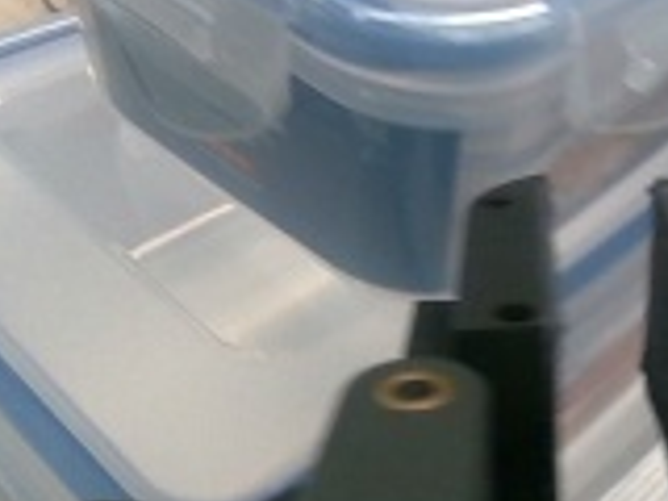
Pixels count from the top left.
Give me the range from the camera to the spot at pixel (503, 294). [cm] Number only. 8.5
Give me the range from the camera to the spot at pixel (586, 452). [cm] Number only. 19.1
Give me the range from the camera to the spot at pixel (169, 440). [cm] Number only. 12.2
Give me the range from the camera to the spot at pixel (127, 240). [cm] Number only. 15.2
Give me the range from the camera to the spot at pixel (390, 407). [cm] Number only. 7.5
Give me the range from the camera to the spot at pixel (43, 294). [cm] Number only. 14.4
